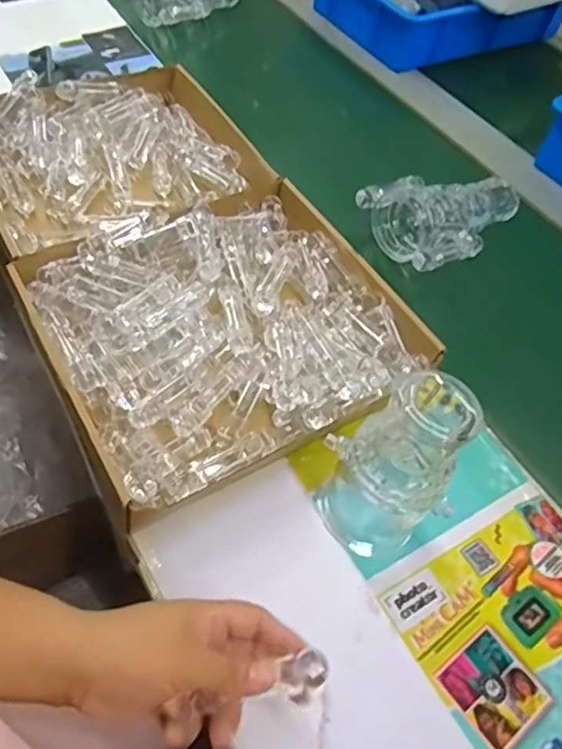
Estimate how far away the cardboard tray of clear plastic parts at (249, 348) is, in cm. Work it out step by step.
Endpoints: (89, 441), (396, 295)
Actual size ≈ 32.0 cm
Size in the image = √((396 − 89)² + (441 − 295)²) = 340 px
Focal length ≈ 610 px
Distance from the camera = focal length × actual size / size in the image = 610 × 32.0 / 340 = 57.4 cm
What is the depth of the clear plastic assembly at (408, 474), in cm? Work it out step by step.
Endpoints: (463, 383), (335, 538)
Actual size ≈ 14.6 cm
Size in the image = √((463 − 335)² + (538 − 383)²) = 201 px
Distance from the camera = focal length × actual size / size in the image = 610 × 14.6 / 201 = 44.3 cm
